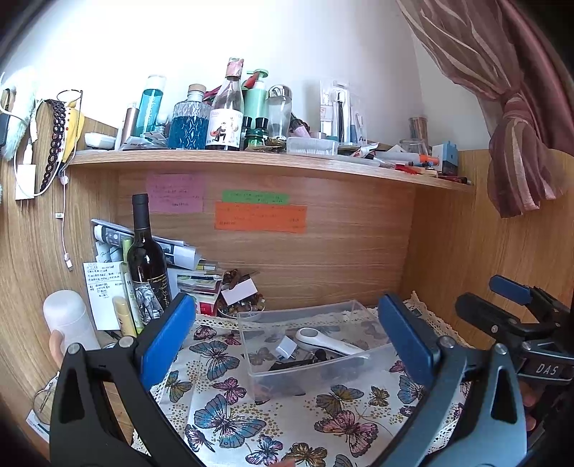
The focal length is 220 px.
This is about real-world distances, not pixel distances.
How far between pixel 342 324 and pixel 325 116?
1.542 ft

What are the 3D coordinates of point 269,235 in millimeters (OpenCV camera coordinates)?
(-40, 8, 501)

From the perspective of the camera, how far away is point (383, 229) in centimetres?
54.5

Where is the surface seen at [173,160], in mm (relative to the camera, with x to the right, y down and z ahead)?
(-143, -90, 239)

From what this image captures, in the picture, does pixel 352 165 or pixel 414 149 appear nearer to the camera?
pixel 352 165

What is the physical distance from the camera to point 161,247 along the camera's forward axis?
32.4cm

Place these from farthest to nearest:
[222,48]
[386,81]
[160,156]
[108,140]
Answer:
1. [386,81]
2. [222,48]
3. [108,140]
4. [160,156]

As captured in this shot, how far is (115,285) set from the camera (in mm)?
315

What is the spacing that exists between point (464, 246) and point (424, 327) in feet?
1.42

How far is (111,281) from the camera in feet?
1.01

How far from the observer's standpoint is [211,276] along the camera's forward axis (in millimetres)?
398

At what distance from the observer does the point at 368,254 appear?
0.56 meters

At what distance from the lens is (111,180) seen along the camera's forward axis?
37.2 cm

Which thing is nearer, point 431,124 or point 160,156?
point 160,156

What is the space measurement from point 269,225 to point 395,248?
0.35 meters

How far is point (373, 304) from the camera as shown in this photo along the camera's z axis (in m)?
0.59

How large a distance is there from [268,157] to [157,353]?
0.784 feet
